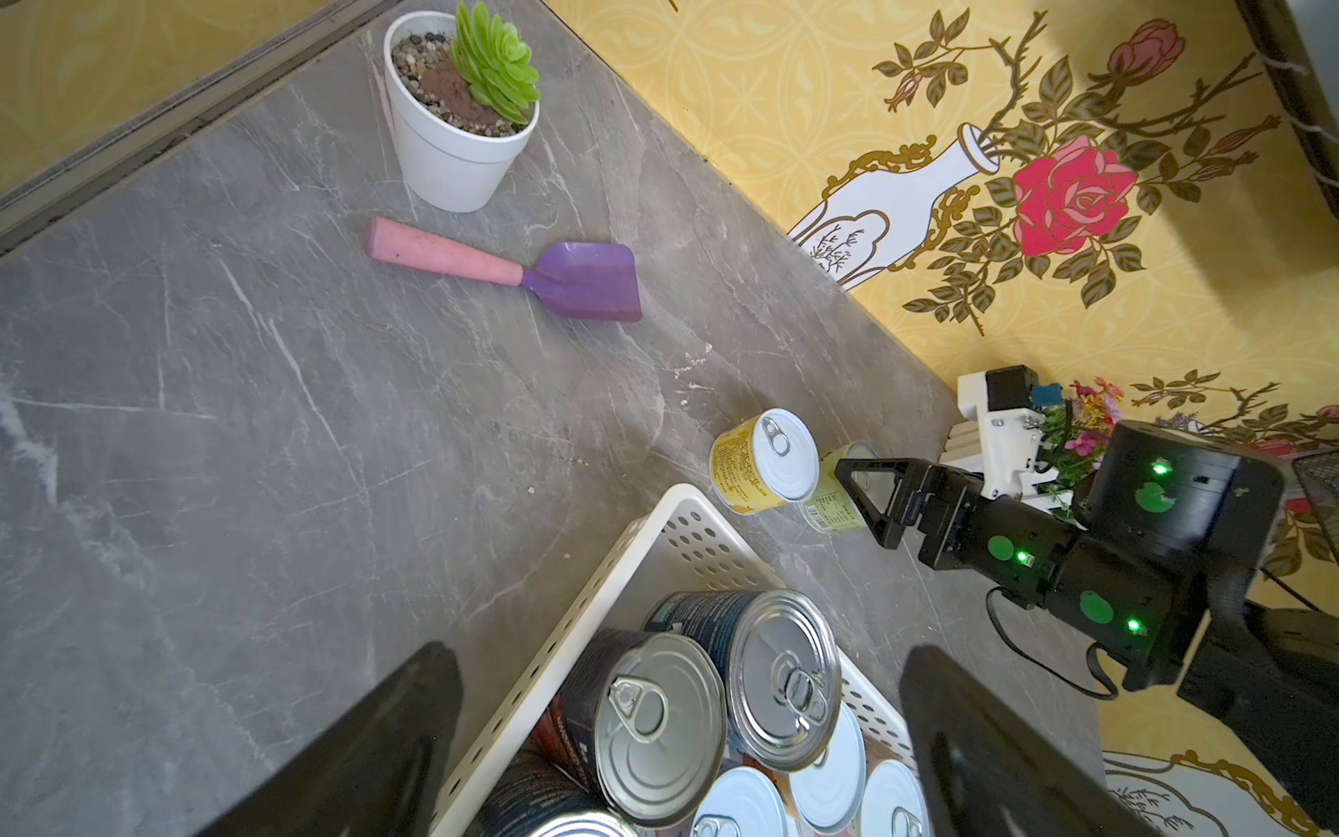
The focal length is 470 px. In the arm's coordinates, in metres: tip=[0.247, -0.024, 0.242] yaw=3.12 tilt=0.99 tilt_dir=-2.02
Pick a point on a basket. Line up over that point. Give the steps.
Basket: at (676, 550)
Going straight down, the gripper lands at: (463, 632)
Gap right in the image ~ 0.141 m
Gap up in the image ~ 0.051 m
Image right, in the arm's axes = (cos(yaw), sin(yaw)) = (cos(3.12), sin(3.12)) = (-1.000, 0.022)
Image up, in the arm's axes = (-sin(yaw), cos(yaw)) = (-0.022, -1.000)
Move = gap right * image right + gap up * image up = 0.141 * (-1.000, 0.022) + 0.051 * (-0.022, -1.000) = (-0.142, -0.048) m
New position = tip + move = (0.247, -0.024) + (-0.142, -0.048) = (0.105, -0.072) m
Distance to move = sqrt((-0.142)**2 + (-0.048)**2) = 0.150 m
Lined up before the move (within 0.02 m)? 0.150 >= 0.02, so no
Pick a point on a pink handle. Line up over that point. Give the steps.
Pink handle: at (402, 245)
Going straight down, the gripper lands at: (463, 632)
Gap right in the image ~ -0.077 m
Gap up in the image ~ 0.218 m
Image right, in the arm's axes = (cos(yaw), sin(yaw)) = (cos(3.12), sin(3.12)) = (-1.000, 0.022)
Image up, in the arm's axes = (-sin(yaw), cos(yaw)) = (-0.022, -1.000)
Move = gap right * image right + gap up * image up = -0.077 * (-1.000, 0.022) + 0.218 * (-0.022, -1.000) = (0.072, -0.220) m
New position = tip + move = (0.247, -0.024) + (0.072, -0.220) = (0.319, -0.244) m
Distance to move = sqrt(0.072**2 + (-0.220)**2) = 0.231 m
Lined up before the move (within 0.02 m)? 0.231 >= 0.02, so no
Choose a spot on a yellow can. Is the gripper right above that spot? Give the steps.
Yellow can: at (764, 455)
Going straight down, the gripper lands at: (463, 632)
Gap right in the image ~ 0.199 m
Gap up in the image ~ 0.120 m
Image right, in the arm's axes = (cos(yaw), sin(yaw)) = (cos(3.12), sin(3.12)) = (-1.000, 0.022)
Image up, in the arm's axes = (-sin(yaw), cos(yaw)) = (-0.022, -1.000)
Move = gap right * image right + gap up * image up = 0.199 * (-1.000, 0.022) + 0.120 * (-0.022, -1.000) = (-0.202, -0.116) m
New position = tip + move = (0.247, -0.024) + (-0.202, -0.116) = (0.045, -0.140) m
Distance to move = sqrt((-0.202)**2 + (-0.116)**2) = 0.233 m
Lined up (within 0.02 m)? 0.233 >= 0.02, so no
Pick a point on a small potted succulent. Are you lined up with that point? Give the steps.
Small potted succulent: at (462, 77)
Going straight down, the gripper lands at: (463, 632)
Gap right in the image ~ -0.063 m
Gap up in the image ~ 0.295 m
Image right, in the arm's axes = (cos(yaw), sin(yaw)) = (cos(3.12), sin(3.12)) = (-1.000, 0.022)
Image up, in the arm's axes = (-sin(yaw), cos(yaw)) = (-0.022, -1.000)
Move = gap right * image right + gap up * image up = -0.063 * (-1.000, 0.022) + 0.295 * (-0.022, -1.000) = (0.057, -0.296) m
New position = tip + move = (0.247, -0.024) + (0.057, -0.296) = (0.304, -0.320) m
Distance to move = sqrt(0.057**2 + (-0.296)**2) = 0.301 m
Lined up (within 0.02 m)? 0.301 >= 0.02, so no
